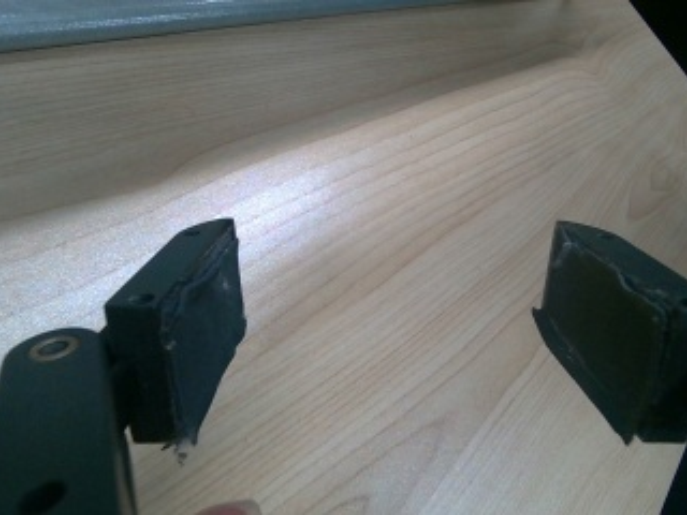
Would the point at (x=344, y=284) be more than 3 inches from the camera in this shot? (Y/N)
Y
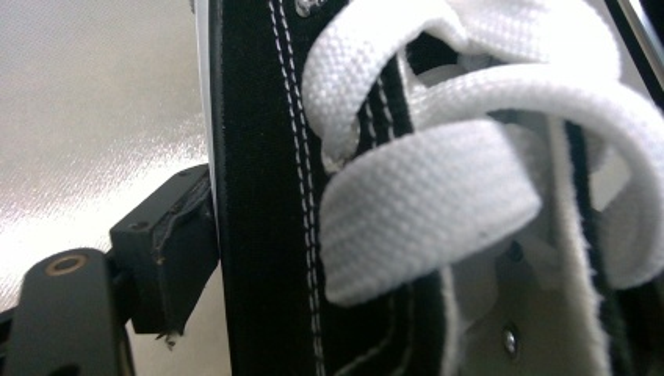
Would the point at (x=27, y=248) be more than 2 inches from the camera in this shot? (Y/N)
Y
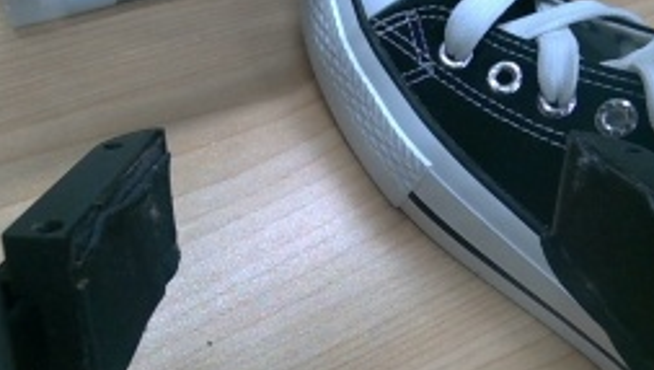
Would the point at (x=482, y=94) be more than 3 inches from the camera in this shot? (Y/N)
Y
